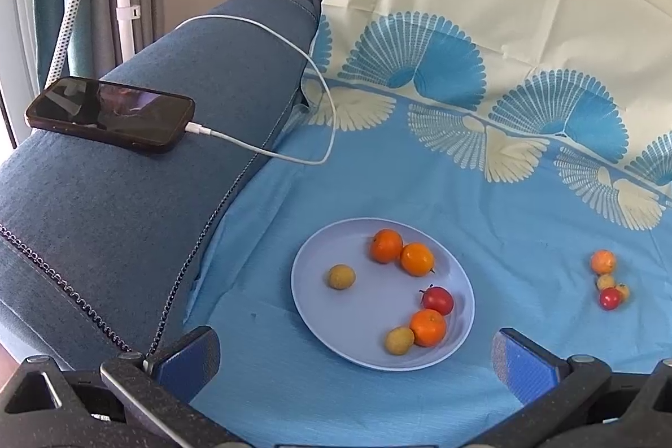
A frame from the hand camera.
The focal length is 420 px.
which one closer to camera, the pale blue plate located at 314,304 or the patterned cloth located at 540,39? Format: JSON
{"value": "pale blue plate"}

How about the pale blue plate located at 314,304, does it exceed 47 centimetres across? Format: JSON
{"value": false}

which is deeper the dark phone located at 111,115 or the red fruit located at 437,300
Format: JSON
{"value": "red fruit"}

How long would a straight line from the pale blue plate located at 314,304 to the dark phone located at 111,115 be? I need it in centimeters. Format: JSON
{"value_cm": 26.0}

